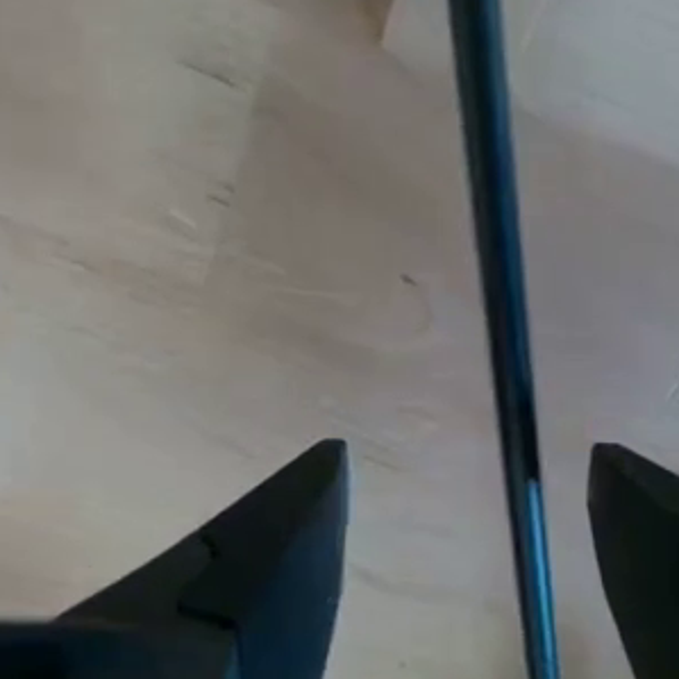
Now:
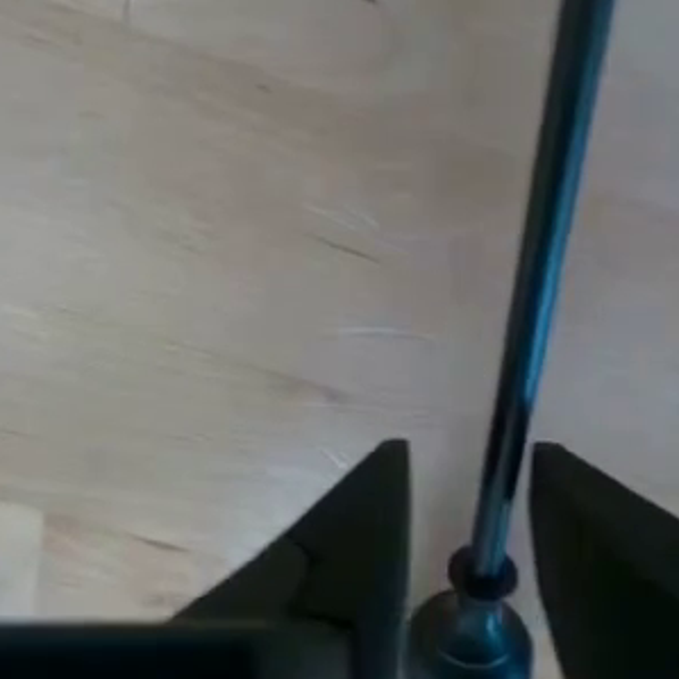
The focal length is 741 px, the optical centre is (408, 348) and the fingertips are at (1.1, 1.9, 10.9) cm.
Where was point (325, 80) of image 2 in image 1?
[370, 337]
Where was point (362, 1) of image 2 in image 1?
[403, 283]
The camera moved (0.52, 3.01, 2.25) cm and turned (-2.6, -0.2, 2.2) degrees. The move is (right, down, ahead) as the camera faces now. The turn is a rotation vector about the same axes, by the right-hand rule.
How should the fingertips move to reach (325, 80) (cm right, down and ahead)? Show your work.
Same point in image 1: (370, 337)
Lens distortion: small
Corrected for the turn = (370, 337) rotated by (2.6, 0.2, -2.2) degrees = (371, 305)
Parallax in y = 305 − 80 = 225 px
Pixels from centre = 305 − 348 = -43 px
Depth = (focal length × move down − pixels from centre × move ahead) / parallax = (741 × 3.01 − (-43) × 2.25) / 225 = (2230.41 − (-96.75)) / 225 = 2327.16 / 225 = 10.3 cm
Right of the camera = (x − centre x) × depth / focal length = (325 − 408) × 10.3 / 741 = -1.2 cm
Down from the camera = (y − centre y) × depth / focal length = (80 − 348) × 10.3 / 741 = -3.7 cm
Offset = (right, down, depth) − fingertips = (-1.2, -3.7, 10.3) − (1.1, 1.9, 10.9) = (-2.3, -5.6, -0.6) cm
Between the fingers? no
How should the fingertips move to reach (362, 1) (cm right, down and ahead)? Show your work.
Same point in image 1: (403, 283)
Lens distortion: small
Corrected for the turn = (403, 283) rotated by (2.6, 0.2, -2.2) degrees = (402, 249)
Parallax in y = 249 − 1 = 248 px
Pixels from centre = 249 − 348 = -99 px
Depth = (focal length × move down − pixels from centre × move ahead) / parallax = (741 × 3.01 − (-99) × 2.25) / 248 = (2230.41 − (-222.75)) / 248 = 2453.16 / 248 = 9.9 cm
Right of the camera = (x − centre x) × depth / focal length = (362 − 408) × 9.9 / 741 = -0.6 cm
Down from the camera = (y − centre y) × depth / focal length = (1 − 348) × 9.9 / 741 = -4.6 cm
Offset = (right, down, depth) − fingertips = (-0.6, -4.6, 9.9) − (1.1, 1.9, 10.9) = (-1.7, -6.5, -1.0) cm
Between the fingers? no
